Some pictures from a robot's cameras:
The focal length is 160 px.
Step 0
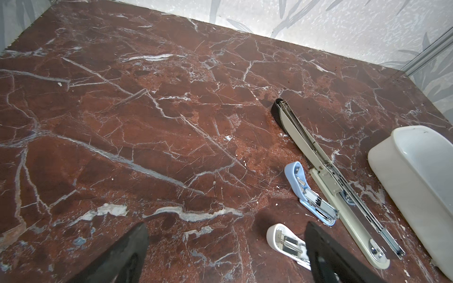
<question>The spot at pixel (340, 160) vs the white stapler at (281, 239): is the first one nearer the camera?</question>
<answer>No</answer>
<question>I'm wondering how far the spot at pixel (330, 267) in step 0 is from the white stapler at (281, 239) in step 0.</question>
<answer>13 cm</answer>
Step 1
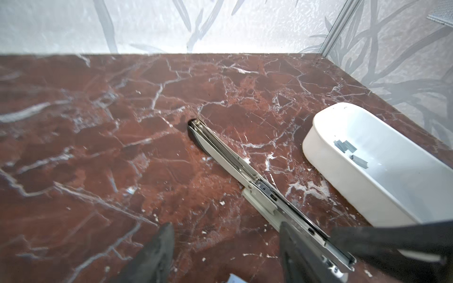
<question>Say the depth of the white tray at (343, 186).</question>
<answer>25 cm</answer>
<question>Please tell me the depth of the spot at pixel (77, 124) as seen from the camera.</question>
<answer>26 cm</answer>
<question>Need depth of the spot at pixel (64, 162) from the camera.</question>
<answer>22 cm</answer>
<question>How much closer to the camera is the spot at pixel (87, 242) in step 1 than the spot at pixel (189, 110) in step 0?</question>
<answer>11 cm</answer>
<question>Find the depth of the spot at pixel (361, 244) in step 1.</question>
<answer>10 cm</answer>
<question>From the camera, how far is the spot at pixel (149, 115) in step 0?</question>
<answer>26 cm</answer>
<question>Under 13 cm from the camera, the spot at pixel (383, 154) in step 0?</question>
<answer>No</answer>
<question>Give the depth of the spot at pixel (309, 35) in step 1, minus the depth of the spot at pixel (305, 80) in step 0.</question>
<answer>22 cm</answer>
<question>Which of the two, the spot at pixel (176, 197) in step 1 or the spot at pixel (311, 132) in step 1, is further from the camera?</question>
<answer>The spot at pixel (311, 132) in step 1</answer>
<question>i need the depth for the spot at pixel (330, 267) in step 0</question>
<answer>7 cm</answer>
